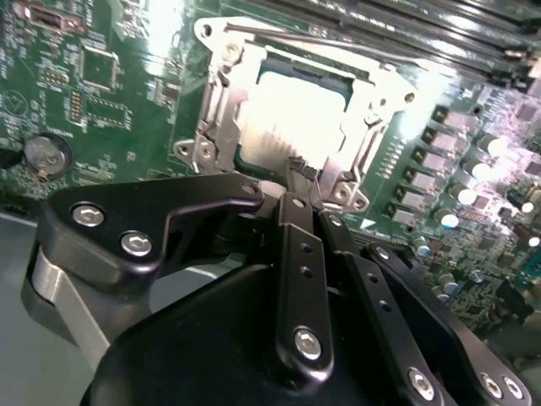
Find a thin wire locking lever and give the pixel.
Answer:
(321,40)

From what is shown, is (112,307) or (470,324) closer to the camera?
(112,307)

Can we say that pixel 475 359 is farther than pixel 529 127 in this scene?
No

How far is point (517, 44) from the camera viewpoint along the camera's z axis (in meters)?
0.134

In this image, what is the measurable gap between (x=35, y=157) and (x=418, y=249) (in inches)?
7.94

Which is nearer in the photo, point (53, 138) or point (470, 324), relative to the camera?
point (53, 138)

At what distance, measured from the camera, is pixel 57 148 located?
0.537 feet

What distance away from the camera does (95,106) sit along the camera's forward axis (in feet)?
0.526

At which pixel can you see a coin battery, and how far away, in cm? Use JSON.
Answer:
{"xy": [45, 152], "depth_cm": 16.5}

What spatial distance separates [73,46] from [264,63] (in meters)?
0.087

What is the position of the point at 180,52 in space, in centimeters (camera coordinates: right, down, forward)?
(-3.9, -6.6, 14.7)

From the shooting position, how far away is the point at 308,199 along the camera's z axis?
0.133 m

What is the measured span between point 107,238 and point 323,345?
50 mm

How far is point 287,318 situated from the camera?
68 mm

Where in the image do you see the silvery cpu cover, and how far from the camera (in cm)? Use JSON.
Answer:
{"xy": [221, 111], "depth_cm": 15.2}

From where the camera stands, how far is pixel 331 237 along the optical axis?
11.5 cm

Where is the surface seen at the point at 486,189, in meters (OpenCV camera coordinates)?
(0.109, -0.006, 0.167)

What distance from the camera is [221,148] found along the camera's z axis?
0.158 meters

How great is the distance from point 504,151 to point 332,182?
83 millimetres

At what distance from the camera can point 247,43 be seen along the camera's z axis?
140 millimetres
